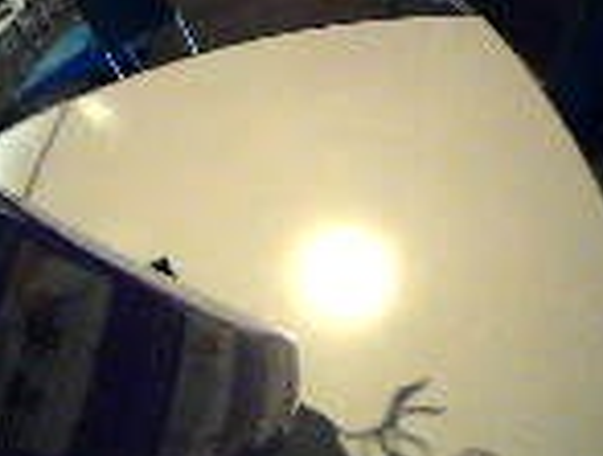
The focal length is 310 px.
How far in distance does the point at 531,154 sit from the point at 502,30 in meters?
1.21

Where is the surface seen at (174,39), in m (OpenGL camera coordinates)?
(-0.979, 1.484, -2.077)

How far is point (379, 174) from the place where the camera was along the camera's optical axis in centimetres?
32.0

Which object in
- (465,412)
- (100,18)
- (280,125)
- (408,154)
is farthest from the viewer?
(100,18)

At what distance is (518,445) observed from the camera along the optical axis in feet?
0.60

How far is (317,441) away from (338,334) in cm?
9.0

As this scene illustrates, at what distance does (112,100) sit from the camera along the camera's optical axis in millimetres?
498

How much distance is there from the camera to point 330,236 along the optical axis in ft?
0.98

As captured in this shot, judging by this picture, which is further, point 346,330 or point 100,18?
point 100,18

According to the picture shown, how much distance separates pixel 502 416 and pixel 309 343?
175 millimetres

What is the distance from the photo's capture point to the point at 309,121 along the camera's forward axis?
14.70 inches

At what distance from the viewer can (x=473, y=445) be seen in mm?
191

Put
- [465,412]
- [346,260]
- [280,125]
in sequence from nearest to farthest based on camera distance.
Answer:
1. [465,412]
2. [346,260]
3. [280,125]

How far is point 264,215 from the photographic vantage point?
12.62 inches

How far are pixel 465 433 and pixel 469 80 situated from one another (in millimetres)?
412

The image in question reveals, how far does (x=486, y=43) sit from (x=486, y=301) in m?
0.41

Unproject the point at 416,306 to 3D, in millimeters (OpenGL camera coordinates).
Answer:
(99, -66, -253)

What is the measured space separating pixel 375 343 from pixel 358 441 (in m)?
0.08

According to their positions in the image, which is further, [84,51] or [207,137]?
[84,51]

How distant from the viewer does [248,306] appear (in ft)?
0.91

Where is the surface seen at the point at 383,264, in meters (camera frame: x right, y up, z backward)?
(0.075, -0.033, -0.275)

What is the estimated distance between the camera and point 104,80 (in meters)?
1.95

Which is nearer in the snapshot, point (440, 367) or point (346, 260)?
point (440, 367)
